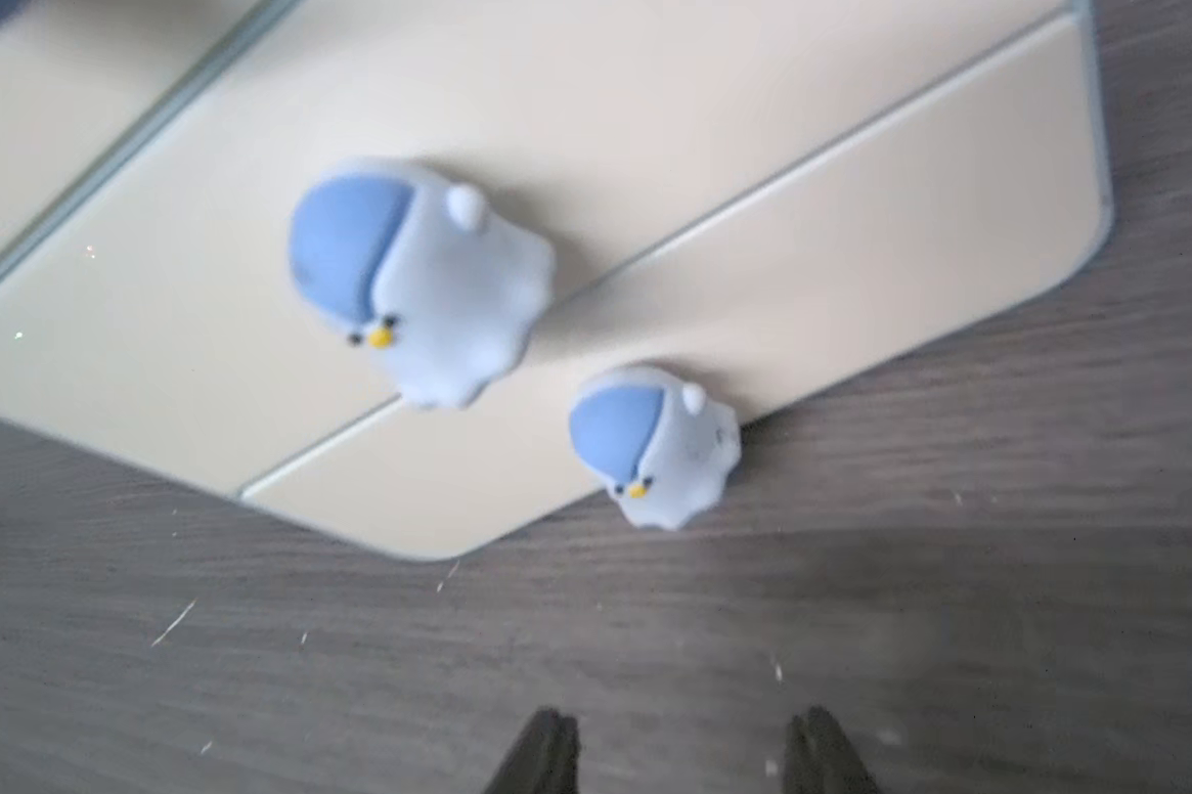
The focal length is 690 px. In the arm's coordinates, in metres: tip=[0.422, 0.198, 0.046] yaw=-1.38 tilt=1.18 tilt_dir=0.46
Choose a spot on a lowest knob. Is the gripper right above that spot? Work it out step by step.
Lowest knob: pixel (654, 440)
Going straight down, the gripper lands at: (797, 769)
Error right in the picture ≈ -0.004 m
Error up in the picture ≈ 0.042 m
Picture right, in the arm's axes = (cos(yaw), sin(yaw)) = (cos(-1.38), sin(-1.38)) = (0.190, -0.982)
Picture up, in the arm's axes = (-sin(yaw), cos(yaw)) = (0.982, 0.190)
Move = error right · picture right + error up · picture up = -0.004 · (0.190, -0.982) + 0.042 · (0.982, 0.190) = (0.040, 0.012) m
New position = tip + move = (0.422, 0.198) + (0.040, 0.012) = (0.462, 0.210) m
Length of the move = √(0.040² + 0.012²) = 0.042 m
Lined up (within 0.02 m)? 0.042 ≥ 0.02, so no
